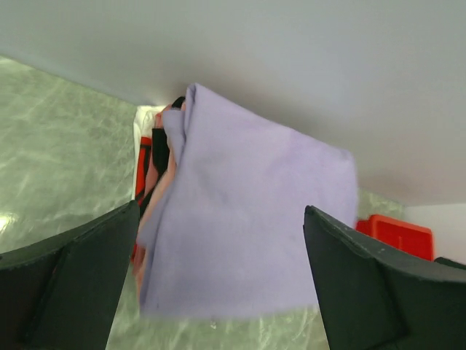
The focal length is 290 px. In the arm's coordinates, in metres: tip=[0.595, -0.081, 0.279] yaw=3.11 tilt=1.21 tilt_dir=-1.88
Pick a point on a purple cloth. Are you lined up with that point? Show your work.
Purple cloth: at (222, 237)
Where the gripper would land if lowered straight down: (104, 229)
Error right in the picture ~ 0.087 m
Error up in the picture ~ -0.008 m
Picture right, in the arm's axes = (cos(yaw), sin(yaw)) = (cos(3.11), sin(3.11)) = (-1.000, 0.032)
Picture up, in the arm's axes = (-sin(yaw), cos(yaw)) = (-0.032, -1.000)
Move = error right * picture right + error up * picture up = 0.087 * (-1.000, 0.032) + (-0.008) * (-0.032, -1.000) = (-0.087, 0.011) m
Goal = tip + move = (0.595, -0.081) + (-0.087, 0.011) = (0.508, -0.070) m
Length of the move = sqrt((-0.087)**2 + 0.011**2) = 0.088 m
Lined up (within 0.02 m)? 0.088 >= 0.02, so no
